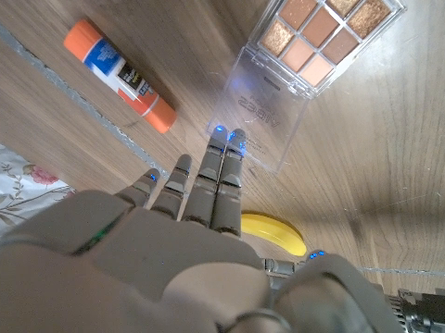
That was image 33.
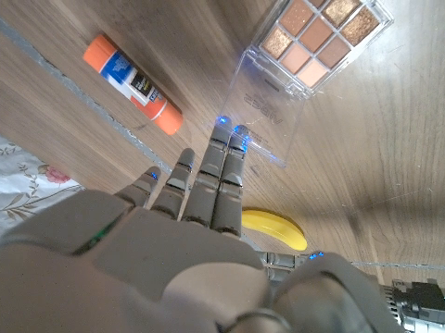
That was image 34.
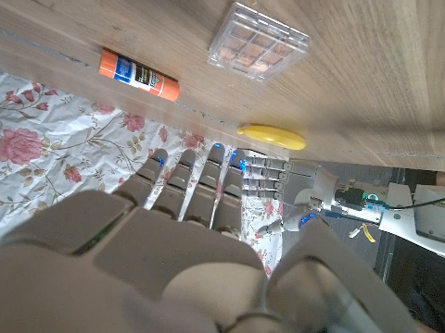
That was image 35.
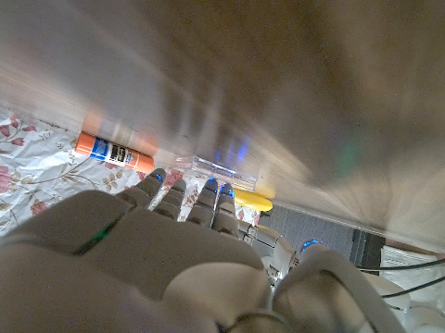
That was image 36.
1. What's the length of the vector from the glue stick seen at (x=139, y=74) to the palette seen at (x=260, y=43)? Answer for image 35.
16.9 cm
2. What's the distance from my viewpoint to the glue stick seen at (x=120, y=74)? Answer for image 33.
18.2 cm
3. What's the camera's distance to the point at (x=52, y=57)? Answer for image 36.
6.4 cm
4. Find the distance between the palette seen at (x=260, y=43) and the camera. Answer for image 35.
18.6 cm
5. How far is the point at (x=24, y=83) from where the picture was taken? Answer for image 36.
10.8 cm
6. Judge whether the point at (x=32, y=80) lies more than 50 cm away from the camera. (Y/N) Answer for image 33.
N
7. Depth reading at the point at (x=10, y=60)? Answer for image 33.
21.8 cm
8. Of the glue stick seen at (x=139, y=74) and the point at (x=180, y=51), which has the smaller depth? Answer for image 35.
the point at (x=180, y=51)
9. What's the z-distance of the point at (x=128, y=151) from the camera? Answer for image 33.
30.0 cm
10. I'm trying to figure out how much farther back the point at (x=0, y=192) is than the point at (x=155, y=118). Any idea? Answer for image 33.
14.3 cm
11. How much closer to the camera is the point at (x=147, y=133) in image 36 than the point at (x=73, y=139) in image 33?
16.1 cm
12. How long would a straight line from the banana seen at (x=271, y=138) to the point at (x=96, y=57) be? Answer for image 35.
34.7 cm
